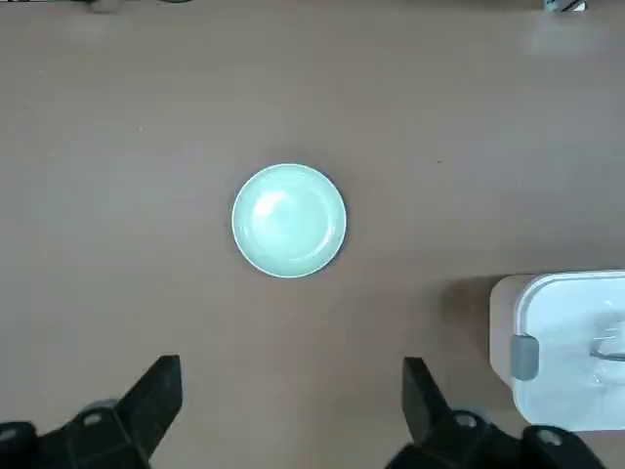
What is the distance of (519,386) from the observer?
22.16 inches

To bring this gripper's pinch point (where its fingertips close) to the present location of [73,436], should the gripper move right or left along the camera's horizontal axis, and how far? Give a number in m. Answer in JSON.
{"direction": "left", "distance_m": 0.050}

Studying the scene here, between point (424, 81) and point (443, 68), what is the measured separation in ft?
0.139

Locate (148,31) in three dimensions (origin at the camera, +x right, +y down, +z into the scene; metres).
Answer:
(-0.294, -0.370, 0.667)

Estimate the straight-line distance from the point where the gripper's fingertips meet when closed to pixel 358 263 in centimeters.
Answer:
54.8

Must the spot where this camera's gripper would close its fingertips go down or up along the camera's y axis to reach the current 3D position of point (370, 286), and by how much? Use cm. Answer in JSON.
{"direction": "down", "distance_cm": 3.6}

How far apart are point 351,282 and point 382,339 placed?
122mm

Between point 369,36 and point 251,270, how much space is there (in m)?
0.471

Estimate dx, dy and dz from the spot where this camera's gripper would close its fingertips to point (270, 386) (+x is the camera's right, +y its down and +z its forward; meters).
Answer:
(-0.074, 0.223, 0.549)

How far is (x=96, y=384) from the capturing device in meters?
0.699

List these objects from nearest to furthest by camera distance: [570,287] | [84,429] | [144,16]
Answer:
1. [84,429]
2. [570,287]
3. [144,16]

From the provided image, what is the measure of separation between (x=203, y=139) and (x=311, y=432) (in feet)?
1.897

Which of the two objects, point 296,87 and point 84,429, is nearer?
point 84,429

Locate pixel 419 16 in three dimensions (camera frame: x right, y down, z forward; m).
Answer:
(0.189, -0.402, 0.674)

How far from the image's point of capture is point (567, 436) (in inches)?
3.48

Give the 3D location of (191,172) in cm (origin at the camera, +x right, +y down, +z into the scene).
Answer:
(-22.0, -12.2, 68.2)

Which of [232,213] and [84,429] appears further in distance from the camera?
[232,213]

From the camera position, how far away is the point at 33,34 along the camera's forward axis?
664 mm

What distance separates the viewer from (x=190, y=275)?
0.692 metres

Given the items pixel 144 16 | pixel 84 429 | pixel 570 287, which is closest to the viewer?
pixel 84 429

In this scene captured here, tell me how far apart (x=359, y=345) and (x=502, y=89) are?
21.13 inches

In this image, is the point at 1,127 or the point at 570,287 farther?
the point at 1,127

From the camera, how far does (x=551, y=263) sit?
2.306 ft

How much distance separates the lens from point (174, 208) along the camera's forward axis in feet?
2.247

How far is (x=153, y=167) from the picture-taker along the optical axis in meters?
0.680

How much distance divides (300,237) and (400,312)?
0.232 m

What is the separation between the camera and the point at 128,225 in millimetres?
685
